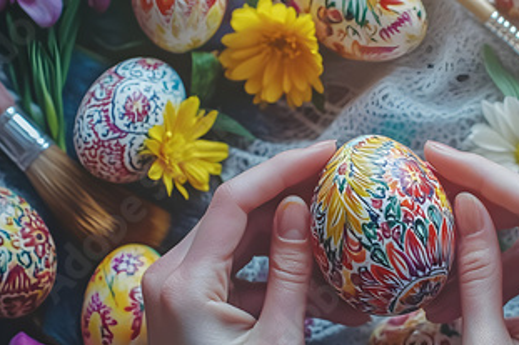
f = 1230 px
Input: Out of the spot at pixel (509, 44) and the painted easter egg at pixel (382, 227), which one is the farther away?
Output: The spot at pixel (509, 44)
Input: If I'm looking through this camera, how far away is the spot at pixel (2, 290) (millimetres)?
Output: 467 mm
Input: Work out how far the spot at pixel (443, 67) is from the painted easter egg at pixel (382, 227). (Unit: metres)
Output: 0.104 m
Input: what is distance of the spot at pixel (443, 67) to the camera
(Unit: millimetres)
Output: 494 mm
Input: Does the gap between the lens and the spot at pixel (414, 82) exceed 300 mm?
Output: Yes
